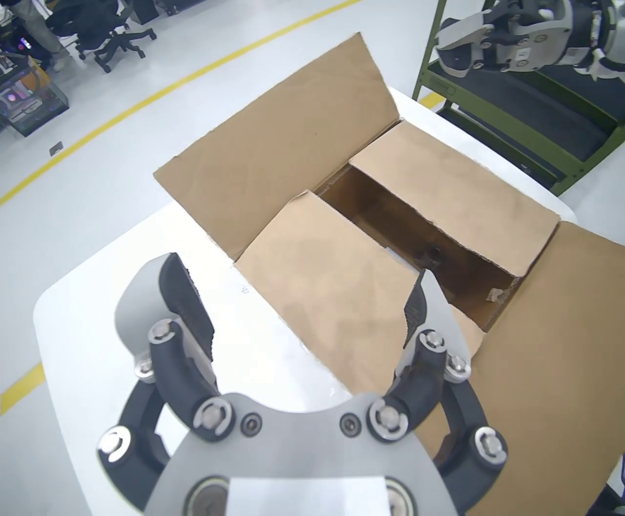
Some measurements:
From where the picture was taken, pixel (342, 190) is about 339 millimeters away.
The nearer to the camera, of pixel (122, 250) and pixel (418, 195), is pixel (418, 195).
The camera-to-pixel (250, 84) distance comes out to 1686 millimeters.
